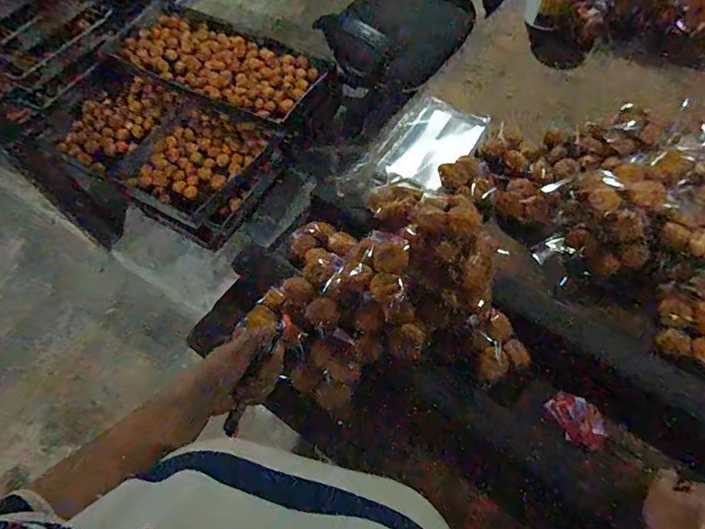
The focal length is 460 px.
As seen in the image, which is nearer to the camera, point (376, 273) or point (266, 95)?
point (376, 273)

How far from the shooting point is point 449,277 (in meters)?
0.652

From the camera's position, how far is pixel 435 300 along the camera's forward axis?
655 millimetres

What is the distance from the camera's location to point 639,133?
2.760ft

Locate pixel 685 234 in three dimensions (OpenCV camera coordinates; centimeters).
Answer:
(52.6, -4.8, 72.5)

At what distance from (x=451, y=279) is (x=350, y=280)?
0.144 meters

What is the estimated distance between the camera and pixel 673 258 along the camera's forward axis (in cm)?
72.5

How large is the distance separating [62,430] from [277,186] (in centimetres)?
48.2

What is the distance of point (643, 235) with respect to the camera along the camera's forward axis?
739 millimetres

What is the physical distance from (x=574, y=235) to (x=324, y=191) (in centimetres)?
43.6

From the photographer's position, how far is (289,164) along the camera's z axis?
0.807 metres

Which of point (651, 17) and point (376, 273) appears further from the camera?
point (651, 17)

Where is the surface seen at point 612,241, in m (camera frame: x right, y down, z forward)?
(0.423, -0.037, 0.747)

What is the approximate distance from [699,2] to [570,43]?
0.285 m

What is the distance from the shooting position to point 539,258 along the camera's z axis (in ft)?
2.548

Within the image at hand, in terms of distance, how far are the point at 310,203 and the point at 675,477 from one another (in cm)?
67.3

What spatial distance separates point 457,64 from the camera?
3.408ft

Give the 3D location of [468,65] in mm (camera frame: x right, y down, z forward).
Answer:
(261, -447, 1037)

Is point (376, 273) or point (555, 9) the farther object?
point (555, 9)

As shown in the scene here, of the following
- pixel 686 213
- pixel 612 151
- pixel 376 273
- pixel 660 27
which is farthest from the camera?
pixel 660 27

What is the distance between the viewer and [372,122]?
851 millimetres

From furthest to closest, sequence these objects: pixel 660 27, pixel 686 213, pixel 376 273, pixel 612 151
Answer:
pixel 660 27 > pixel 612 151 > pixel 686 213 > pixel 376 273

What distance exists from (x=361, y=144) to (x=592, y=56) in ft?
2.034
